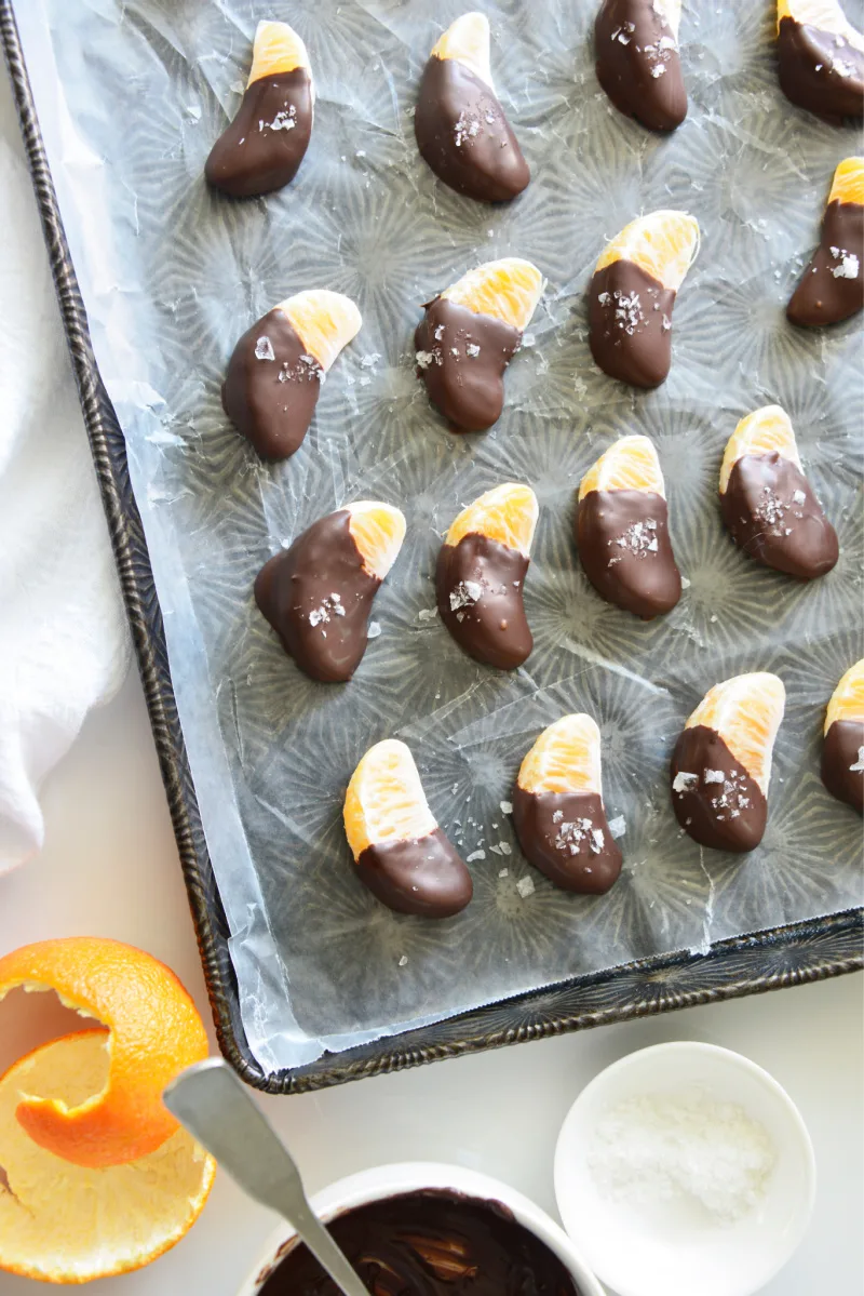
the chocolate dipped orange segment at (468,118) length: 46 mm
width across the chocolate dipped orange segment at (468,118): 23 mm
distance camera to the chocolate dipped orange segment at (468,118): 488 mm
